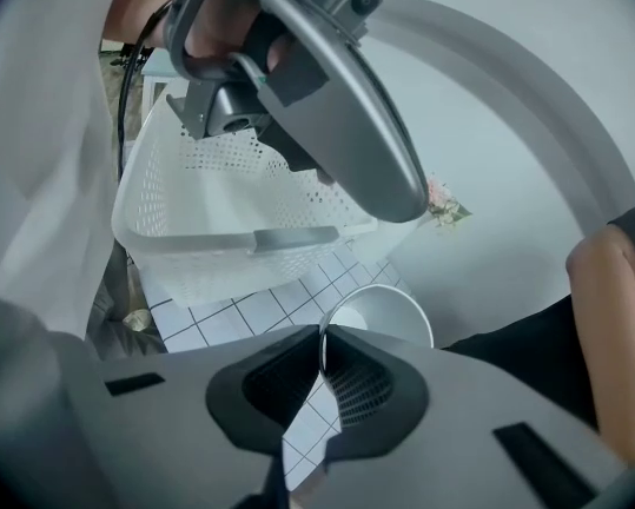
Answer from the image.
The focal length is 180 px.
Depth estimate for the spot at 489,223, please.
Its depth is about 40.3 cm.
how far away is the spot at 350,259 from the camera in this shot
50.0 cm, roughly.
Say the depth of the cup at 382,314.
13.9 cm from the camera.
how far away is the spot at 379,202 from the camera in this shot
Roughly 6.1 cm from the viewpoint.
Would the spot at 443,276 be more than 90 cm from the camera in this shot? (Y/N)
N
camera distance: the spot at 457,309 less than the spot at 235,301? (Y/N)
N
